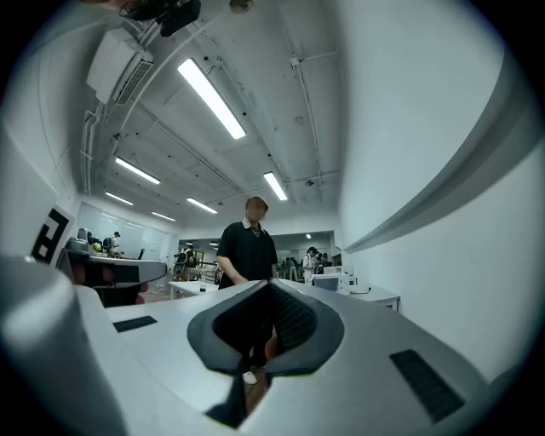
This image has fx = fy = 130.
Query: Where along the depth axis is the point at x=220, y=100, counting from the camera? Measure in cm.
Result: I'd estimate 112.1cm.
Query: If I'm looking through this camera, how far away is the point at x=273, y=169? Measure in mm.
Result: It's 3117mm away.
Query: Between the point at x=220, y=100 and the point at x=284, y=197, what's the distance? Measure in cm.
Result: Close to 254.2cm.
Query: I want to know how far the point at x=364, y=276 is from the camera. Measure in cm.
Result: 197.1cm.
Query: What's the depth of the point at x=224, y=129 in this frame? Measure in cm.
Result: It's 205.7cm away.
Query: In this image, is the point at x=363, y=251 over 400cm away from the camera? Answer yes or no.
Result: No
